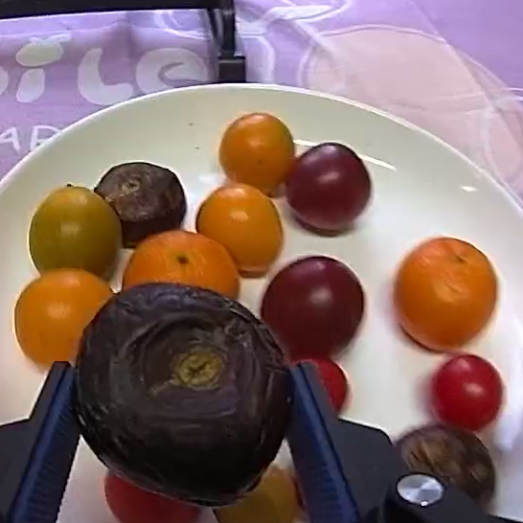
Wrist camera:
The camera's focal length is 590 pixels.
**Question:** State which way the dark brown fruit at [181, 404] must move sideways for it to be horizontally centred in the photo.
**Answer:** right

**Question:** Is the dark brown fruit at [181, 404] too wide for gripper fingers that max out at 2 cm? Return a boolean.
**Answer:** true

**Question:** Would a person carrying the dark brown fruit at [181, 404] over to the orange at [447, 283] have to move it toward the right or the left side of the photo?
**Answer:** right

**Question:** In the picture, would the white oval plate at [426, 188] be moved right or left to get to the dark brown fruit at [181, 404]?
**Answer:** left

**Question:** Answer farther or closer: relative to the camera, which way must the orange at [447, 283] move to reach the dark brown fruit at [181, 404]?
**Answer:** closer

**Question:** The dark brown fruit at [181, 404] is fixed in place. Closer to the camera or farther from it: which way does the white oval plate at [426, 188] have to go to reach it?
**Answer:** closer

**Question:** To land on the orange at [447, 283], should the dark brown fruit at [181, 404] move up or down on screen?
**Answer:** up

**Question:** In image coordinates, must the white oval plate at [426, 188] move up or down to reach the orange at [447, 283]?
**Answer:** down

